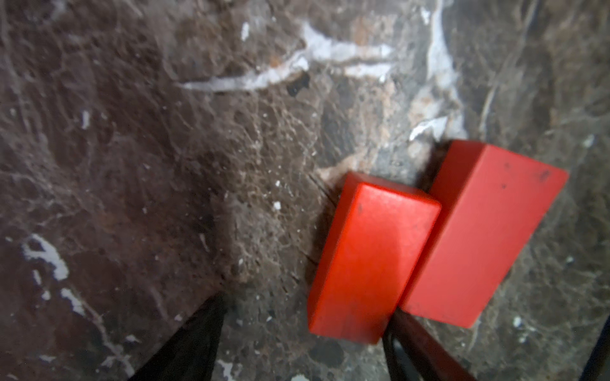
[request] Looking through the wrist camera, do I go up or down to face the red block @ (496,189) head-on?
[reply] In this camera frame, the fingers aim at the red block @ (496,189) once they move up.
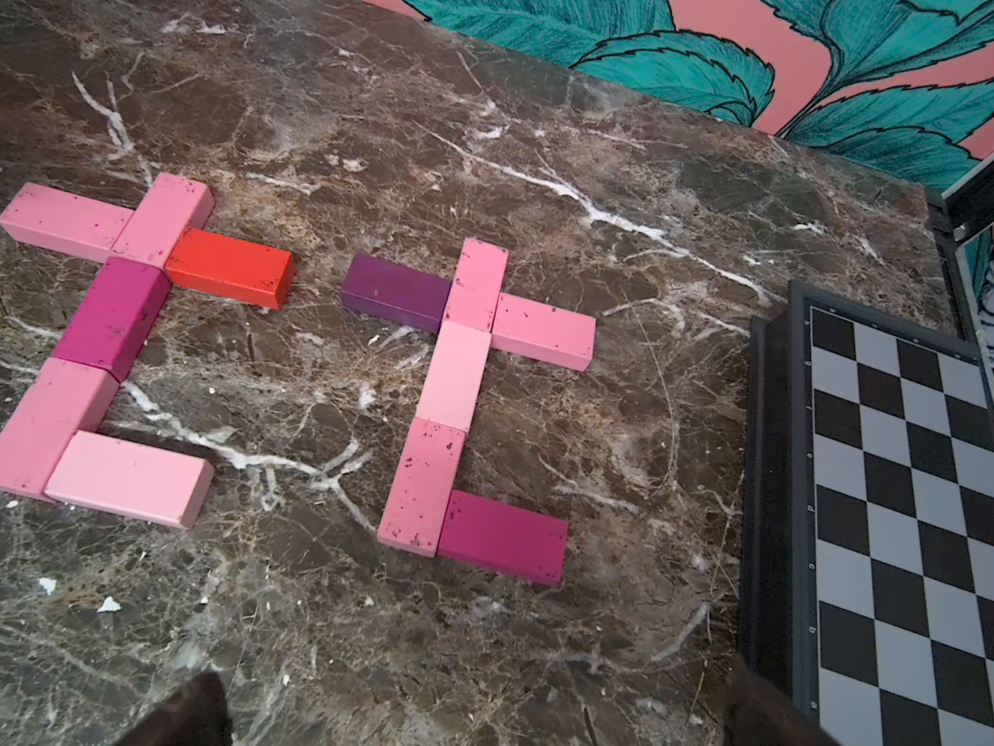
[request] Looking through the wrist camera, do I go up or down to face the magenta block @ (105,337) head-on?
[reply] In this camera frame, the fingers aim at the magenta block @ (105,337) once they move up.
